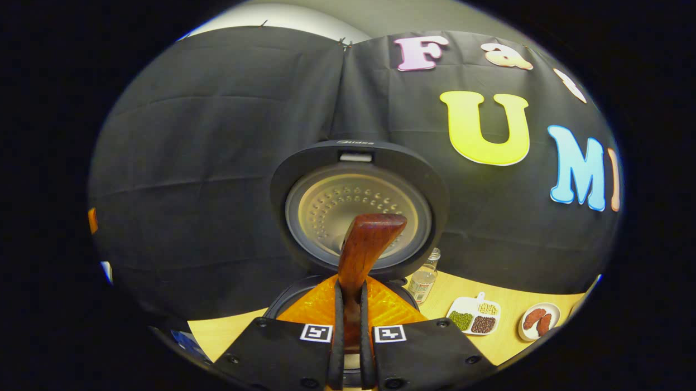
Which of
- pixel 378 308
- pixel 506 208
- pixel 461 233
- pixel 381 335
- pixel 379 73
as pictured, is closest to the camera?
pixel 381 335

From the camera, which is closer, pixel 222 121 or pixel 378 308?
pixel 378 308

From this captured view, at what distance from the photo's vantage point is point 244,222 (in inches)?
25.67

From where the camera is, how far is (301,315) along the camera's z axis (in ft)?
0.246

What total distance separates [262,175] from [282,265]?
485 mm

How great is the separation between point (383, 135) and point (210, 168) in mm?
720

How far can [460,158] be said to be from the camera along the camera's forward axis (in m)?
0.516

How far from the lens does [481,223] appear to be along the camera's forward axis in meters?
0.484

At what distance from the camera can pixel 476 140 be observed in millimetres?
465

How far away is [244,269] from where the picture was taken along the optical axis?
646mm

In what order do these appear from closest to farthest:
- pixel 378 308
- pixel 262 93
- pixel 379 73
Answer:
1. pixel 378 308
2. pixel 262 93
3. pixel 379 73

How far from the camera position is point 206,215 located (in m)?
0.539

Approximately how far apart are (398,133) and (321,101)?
0.469 m

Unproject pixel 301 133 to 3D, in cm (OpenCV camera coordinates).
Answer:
(-21.9, -33.4, 78.1)

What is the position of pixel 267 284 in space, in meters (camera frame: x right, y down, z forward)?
(-0.401, 0.494, 0.718)

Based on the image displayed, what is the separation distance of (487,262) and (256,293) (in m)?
1.021

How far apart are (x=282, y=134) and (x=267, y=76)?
0.368m

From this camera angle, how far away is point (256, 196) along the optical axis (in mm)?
682

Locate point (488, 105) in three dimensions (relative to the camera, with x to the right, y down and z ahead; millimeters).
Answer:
(504, -381, 413)

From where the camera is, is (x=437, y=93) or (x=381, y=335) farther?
(x=437, y=93)

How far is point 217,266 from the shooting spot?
561mm

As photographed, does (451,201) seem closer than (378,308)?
No

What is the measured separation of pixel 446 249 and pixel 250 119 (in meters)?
0.979
